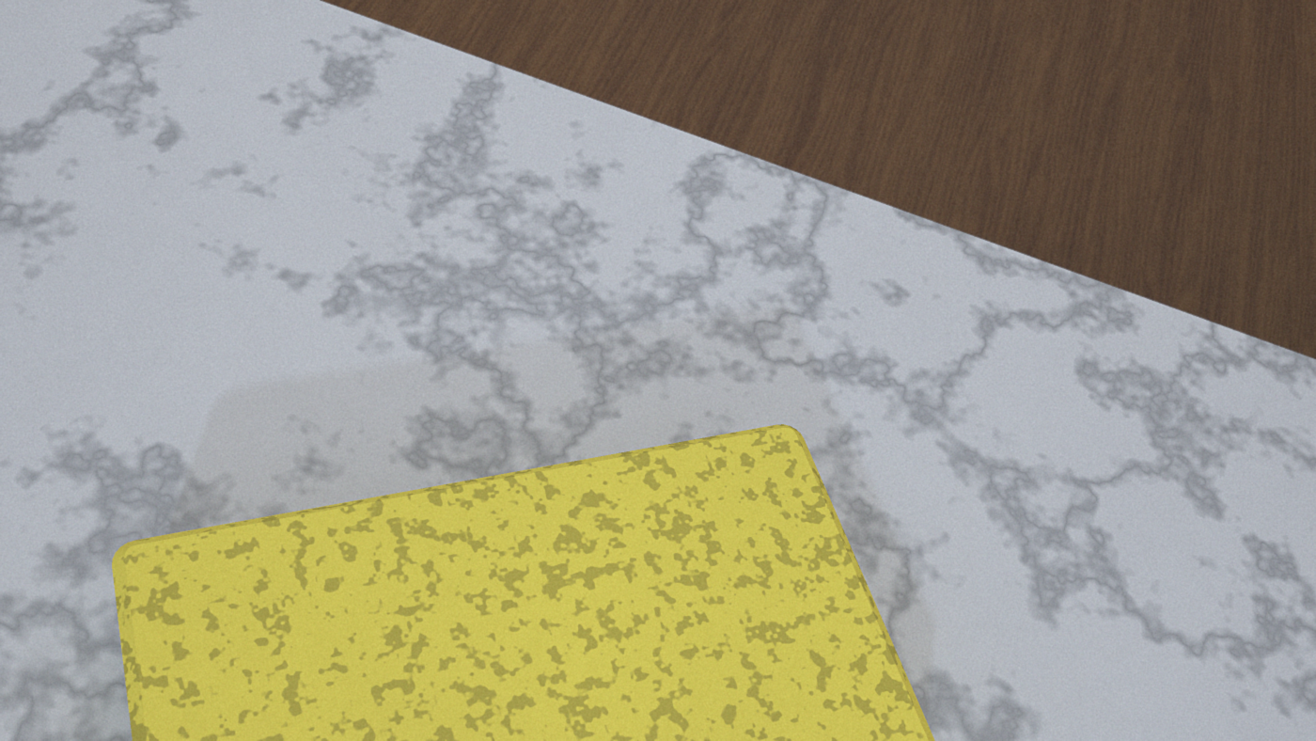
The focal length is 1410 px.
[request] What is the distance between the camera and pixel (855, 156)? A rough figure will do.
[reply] 1418mm.
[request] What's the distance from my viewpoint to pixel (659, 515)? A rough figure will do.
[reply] 225mm.
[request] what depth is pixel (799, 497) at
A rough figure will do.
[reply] 231mm.
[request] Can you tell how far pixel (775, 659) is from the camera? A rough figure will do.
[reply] 213mm.
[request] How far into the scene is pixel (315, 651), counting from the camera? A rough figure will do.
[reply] 202mm.
